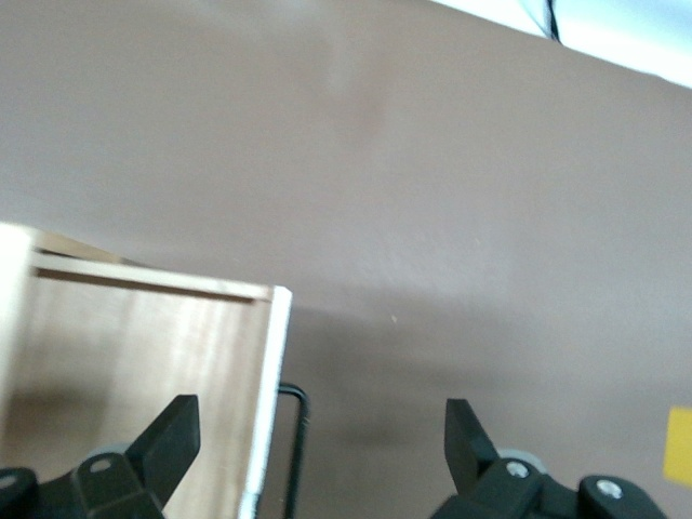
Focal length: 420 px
As seen in the photo, which lies farther from the camera: the spot at pixel <191, 461> or the spot at pixel <293, 438>? Answer in a sentence.

The spot at pixel <293, 438> is further away.

Estimate how far from the lens the handle @ <297, 447> is. Tell me briefly.

0.463 metres, roughly.

Kindly provide the distance between the spot at pixel <318, 465> and the handle @ <297, 447>. Tell me briefly.

Best guess: 0.034 metres.

Straight-line distance, the spot at pixel <293, 438> to the spot at pixel <191, 461>? Tell me briefly.

Estimated: 0.345 metres.

Is the spot at pixel <318, 465> nearer the camera than the spot at pixel <169, 416> is?

no

From the viewpoint of this shot, is the spot at pixel <241, 244> under 1 metre away?

yes

